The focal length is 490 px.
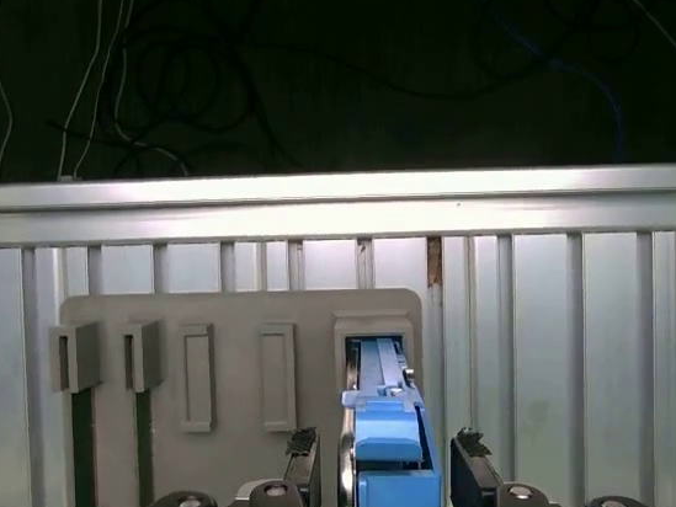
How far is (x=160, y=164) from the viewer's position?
1148 millimetres

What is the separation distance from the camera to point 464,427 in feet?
0.917

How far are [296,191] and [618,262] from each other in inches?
7.44

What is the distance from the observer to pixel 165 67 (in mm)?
1143

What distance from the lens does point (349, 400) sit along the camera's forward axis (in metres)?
0.151

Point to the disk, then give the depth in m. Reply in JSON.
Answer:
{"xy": [394, 503], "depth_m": 0.121}

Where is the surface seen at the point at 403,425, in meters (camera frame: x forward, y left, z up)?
(0.126, -0.017, -0.045)

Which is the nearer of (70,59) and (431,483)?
(431,483)

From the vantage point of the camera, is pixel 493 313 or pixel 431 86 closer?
pixel 493 313

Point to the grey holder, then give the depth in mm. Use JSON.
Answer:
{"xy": [235, 325], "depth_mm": 275}

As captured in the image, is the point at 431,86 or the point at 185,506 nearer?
the point at 185,506

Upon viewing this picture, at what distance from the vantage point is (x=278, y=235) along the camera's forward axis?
0.283 m

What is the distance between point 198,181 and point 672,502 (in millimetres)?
331

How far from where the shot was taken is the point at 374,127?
3.644ft

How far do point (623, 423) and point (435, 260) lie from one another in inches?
5.66

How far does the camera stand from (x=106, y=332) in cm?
27.5

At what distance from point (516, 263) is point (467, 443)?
0.537 feet

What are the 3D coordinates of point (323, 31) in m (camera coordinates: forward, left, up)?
(1.111, 0.033, 0.507)

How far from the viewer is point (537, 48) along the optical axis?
1.086m

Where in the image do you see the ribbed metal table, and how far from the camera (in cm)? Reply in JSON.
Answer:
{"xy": [568, 325], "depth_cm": 27.6}
